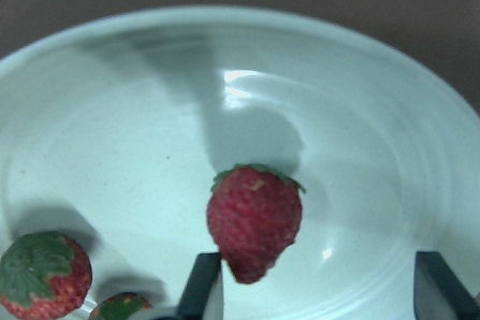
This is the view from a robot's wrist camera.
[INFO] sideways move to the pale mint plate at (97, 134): 2.7 inches to the left
